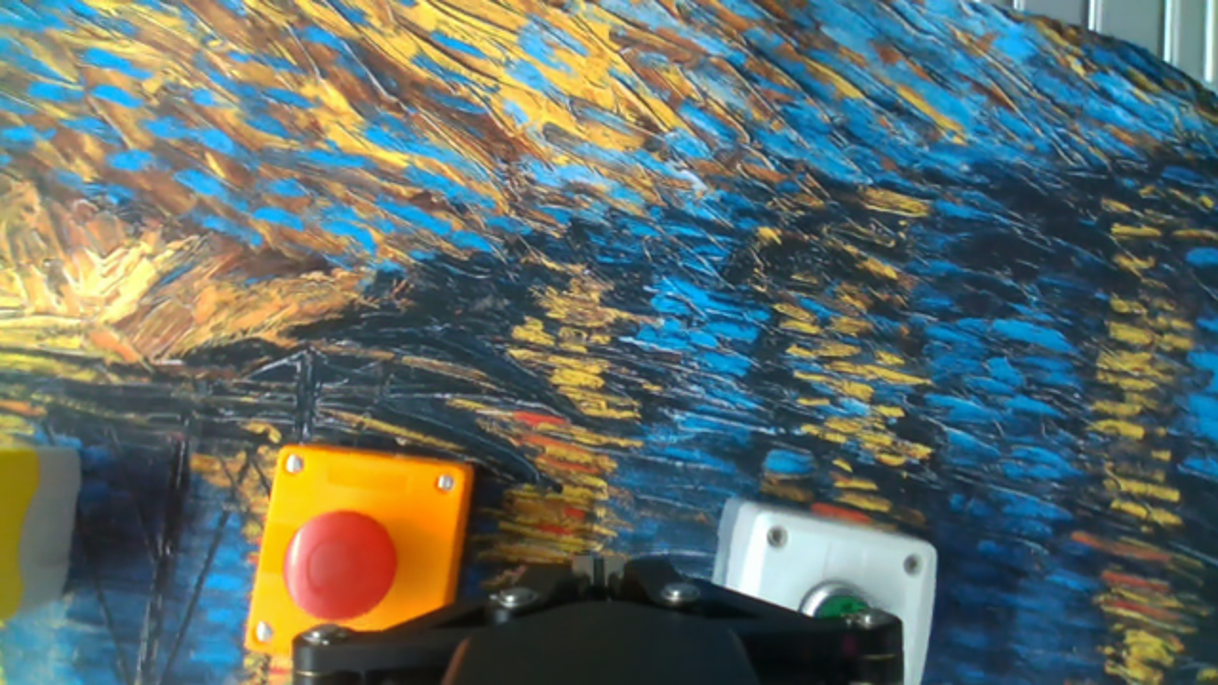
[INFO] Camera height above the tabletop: 15.8 inches
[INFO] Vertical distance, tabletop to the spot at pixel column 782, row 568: 2.8 inches
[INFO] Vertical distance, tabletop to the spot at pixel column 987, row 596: 0.0 inches
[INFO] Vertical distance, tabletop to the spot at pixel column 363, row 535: 3.3 inches
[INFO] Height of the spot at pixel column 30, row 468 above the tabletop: 1.5 inches
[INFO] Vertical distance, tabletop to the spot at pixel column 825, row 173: 0.0 inches
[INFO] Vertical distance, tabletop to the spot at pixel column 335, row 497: 2.5 inches
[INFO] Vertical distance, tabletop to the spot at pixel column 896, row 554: 2.8 inches
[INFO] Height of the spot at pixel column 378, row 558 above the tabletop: 3.3 inches
